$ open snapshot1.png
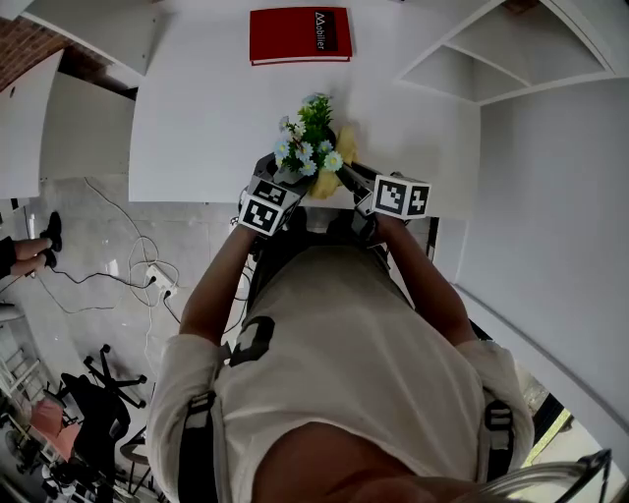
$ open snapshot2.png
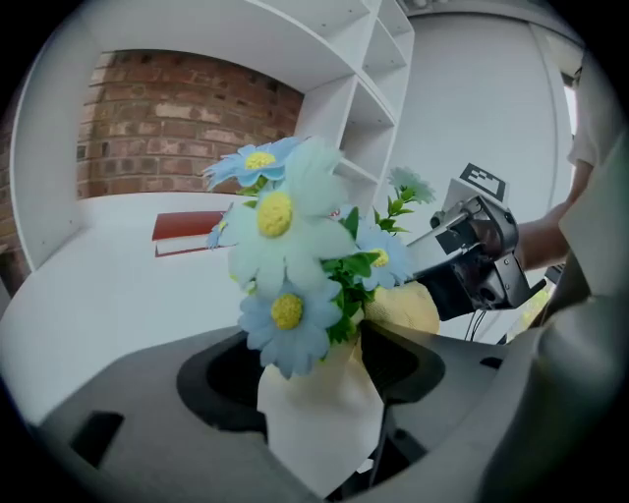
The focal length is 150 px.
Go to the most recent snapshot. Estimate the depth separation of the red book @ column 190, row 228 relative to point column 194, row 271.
4.7 cm
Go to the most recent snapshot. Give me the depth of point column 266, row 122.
44.0 cm
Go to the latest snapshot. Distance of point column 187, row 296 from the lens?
15.9 cm
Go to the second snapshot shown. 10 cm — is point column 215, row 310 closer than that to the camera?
no
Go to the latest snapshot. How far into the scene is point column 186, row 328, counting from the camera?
12.2 cm
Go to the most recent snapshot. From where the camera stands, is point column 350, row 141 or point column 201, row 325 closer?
point column 201, row 325
